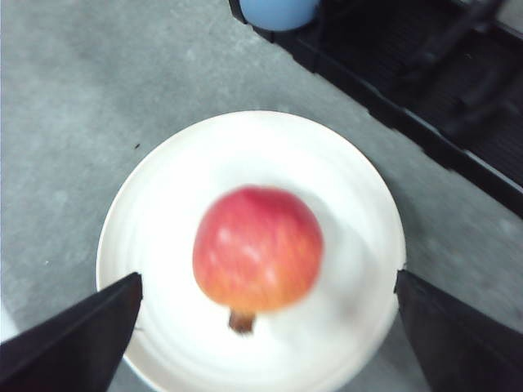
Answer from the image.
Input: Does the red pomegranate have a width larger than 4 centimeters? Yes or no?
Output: Yes.
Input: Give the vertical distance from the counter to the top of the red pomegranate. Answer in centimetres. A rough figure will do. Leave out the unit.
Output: 7
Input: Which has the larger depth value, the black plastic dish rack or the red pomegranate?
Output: black plastic dish rack
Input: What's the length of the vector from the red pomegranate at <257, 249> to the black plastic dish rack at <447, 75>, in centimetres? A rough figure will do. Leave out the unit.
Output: 19
